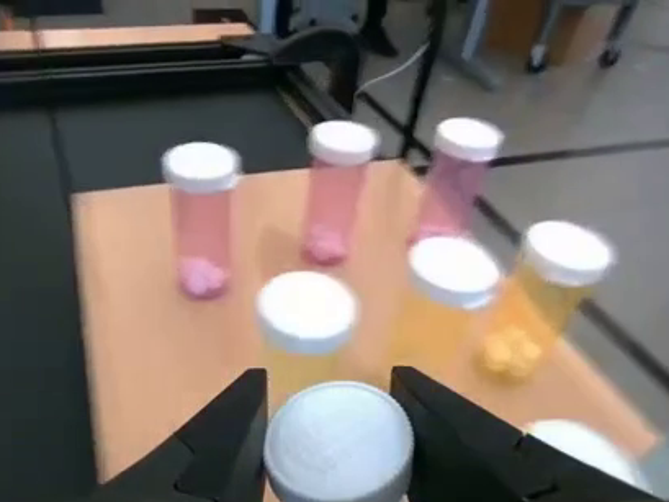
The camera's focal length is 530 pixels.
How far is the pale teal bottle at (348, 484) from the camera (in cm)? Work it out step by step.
True span ≈ 2.3 cm
Endpoints: (270, 484), (408, 484)
Span in the image = 408 - 270 = 138 px
Distance = focal length × true span / span in the image = 530 × 2.3 / 138 = 8.8 cm
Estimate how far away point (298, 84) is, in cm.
48.1
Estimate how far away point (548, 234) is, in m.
0.18
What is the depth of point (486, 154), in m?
0.23
